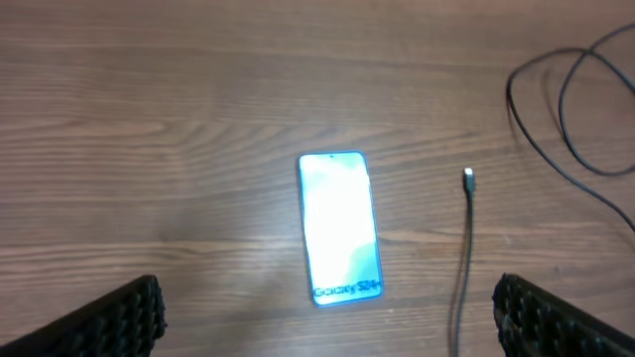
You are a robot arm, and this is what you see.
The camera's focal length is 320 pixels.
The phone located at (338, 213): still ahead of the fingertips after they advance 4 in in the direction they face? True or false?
True

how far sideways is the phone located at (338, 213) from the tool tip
Right 0.9 in

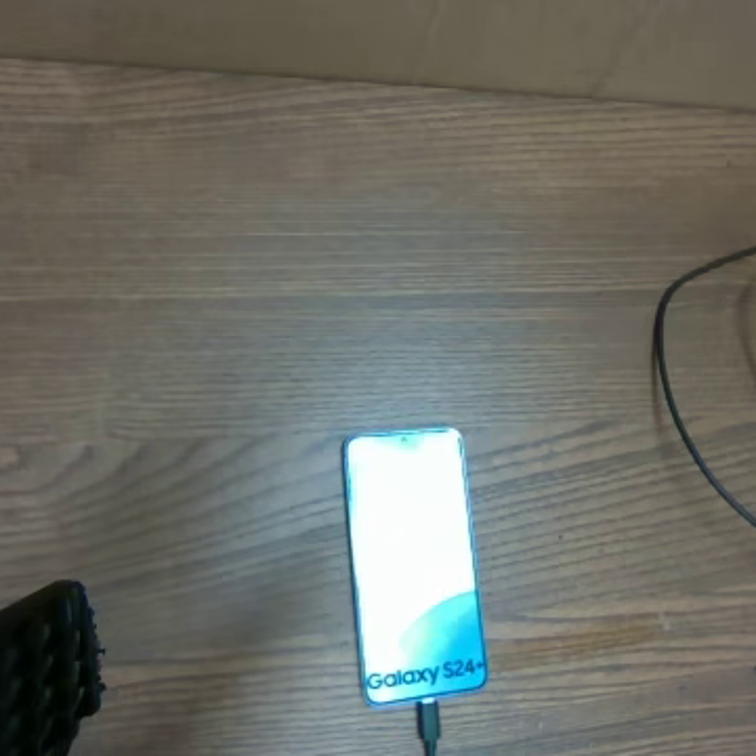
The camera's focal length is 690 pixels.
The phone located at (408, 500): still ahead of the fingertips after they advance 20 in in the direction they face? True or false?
False

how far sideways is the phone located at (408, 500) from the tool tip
Left 0.4 in

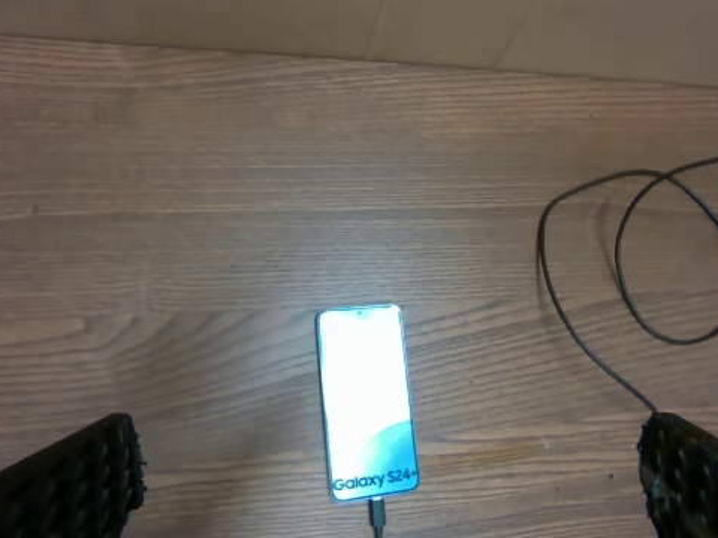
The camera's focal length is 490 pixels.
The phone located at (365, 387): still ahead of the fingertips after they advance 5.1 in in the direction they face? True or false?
True

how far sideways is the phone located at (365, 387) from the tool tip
Left 0.3 in

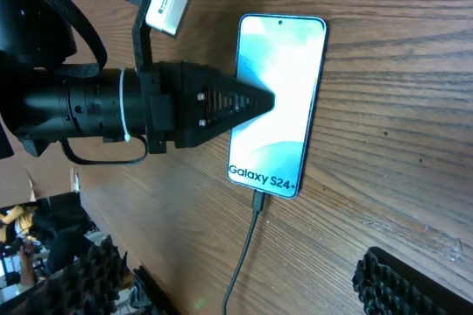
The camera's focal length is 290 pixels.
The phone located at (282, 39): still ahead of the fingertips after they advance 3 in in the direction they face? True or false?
True

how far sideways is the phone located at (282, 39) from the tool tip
Right 1.1 in

